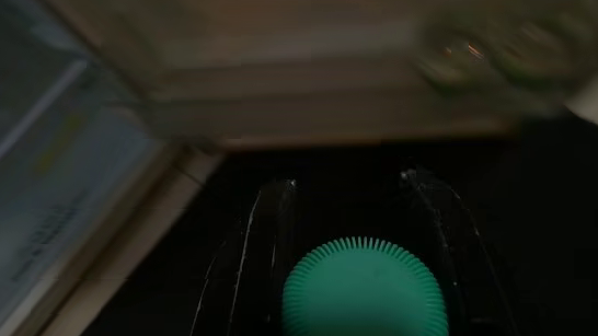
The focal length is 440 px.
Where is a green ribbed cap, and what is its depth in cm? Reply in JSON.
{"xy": [363, 304], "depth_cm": 7.2}
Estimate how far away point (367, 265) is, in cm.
7.6
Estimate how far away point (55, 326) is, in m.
0.679
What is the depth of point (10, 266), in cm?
60.6
